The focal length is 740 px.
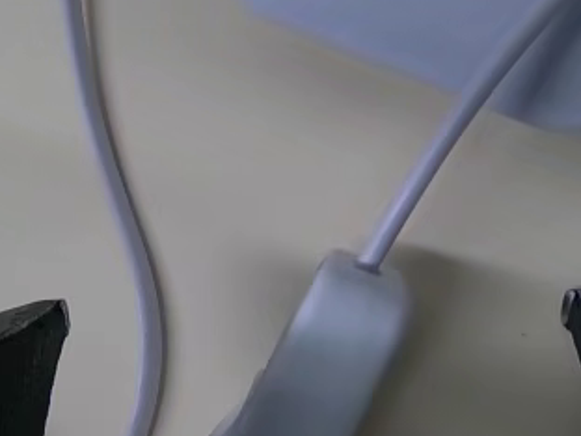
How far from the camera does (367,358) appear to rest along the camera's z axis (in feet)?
0.33

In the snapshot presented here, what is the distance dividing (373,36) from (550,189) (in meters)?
0.03

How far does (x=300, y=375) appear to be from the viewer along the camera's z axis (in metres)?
0.10

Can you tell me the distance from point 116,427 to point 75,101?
0.07m

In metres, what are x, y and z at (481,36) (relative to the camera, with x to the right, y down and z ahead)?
(0.026, -0.025, 0.103)

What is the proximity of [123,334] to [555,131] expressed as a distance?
89 mm

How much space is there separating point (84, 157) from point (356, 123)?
65 millimetres

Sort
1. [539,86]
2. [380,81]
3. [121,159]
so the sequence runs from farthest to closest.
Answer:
[121,159] > [380,81] > [539,86]

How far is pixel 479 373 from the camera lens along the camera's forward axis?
0.11 m

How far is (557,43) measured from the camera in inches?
3.83

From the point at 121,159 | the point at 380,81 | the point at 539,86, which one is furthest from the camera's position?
the point at 121,159

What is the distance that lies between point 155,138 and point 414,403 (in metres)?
0.07

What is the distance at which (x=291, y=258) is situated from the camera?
12.9 centimetres

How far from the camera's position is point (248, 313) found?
0.437 ft

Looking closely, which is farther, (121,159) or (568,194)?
(121,159)

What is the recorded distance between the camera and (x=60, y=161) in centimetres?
16.3

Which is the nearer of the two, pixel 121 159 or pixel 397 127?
pixel 397 127

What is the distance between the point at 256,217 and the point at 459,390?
0.154ft

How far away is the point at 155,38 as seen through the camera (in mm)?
153

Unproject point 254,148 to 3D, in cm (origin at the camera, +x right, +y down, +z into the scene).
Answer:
(-0.7, -1.3, 13.6)

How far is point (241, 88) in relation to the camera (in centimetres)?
14.0

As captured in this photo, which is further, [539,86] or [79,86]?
[79,86]

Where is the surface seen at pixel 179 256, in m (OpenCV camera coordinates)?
(-0.022, 0.008, 0.143)
